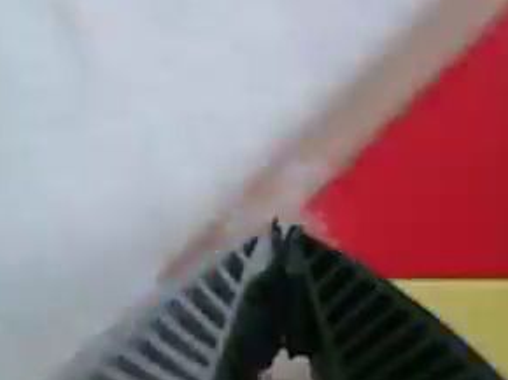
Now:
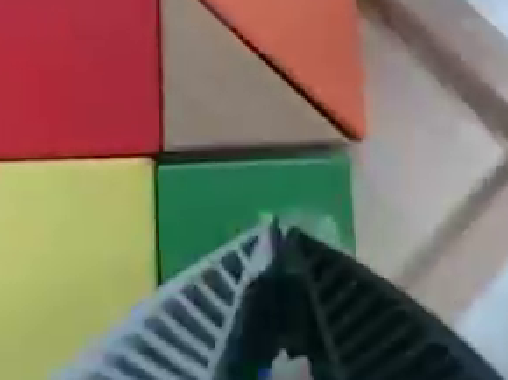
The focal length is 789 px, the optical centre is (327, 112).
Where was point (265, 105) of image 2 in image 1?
out of view
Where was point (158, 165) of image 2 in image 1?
out of view
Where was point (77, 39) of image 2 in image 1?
out of view
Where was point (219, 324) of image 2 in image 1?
on the gripper
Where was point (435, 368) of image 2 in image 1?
on the gripper
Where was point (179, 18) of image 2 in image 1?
out of view
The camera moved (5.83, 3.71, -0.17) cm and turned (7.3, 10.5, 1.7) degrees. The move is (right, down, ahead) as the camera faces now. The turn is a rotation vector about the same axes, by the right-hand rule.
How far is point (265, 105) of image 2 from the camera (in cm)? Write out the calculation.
Match in image 1: out of view, so can't triangulate
Depth ~ 14.4 cm
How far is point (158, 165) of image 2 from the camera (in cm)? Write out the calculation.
Match in image 1: out of view, so can't triangulate
Depth ~ 14.3 cm
